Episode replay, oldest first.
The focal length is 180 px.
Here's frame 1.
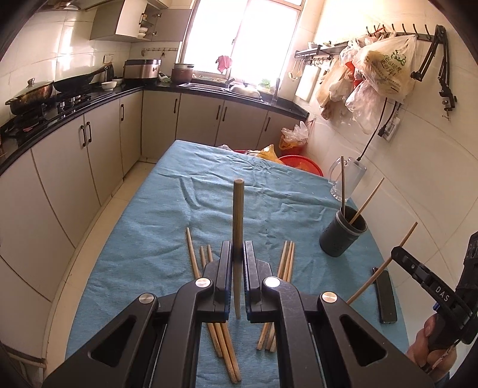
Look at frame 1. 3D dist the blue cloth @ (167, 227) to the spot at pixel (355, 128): 98 cm
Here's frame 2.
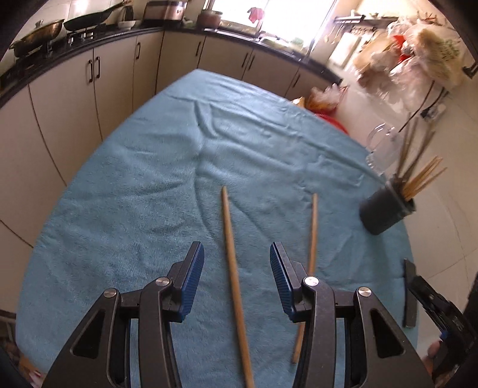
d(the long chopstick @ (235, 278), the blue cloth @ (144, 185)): 14 cm
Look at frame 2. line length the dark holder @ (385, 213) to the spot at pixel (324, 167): 15 cm
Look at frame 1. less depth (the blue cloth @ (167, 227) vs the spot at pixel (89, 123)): the blue cloth @ (167, 227)
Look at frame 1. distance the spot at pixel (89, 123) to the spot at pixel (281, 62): 188 cm
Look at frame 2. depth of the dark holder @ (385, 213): 24 cm
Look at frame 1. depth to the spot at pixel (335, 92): 82 cm
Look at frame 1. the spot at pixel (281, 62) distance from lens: 155 cm
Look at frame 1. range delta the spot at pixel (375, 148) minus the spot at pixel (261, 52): -86 cm
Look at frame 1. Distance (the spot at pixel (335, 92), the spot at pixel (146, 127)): 154 cm
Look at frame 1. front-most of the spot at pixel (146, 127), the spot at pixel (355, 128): the spot at pixel (355, 128)
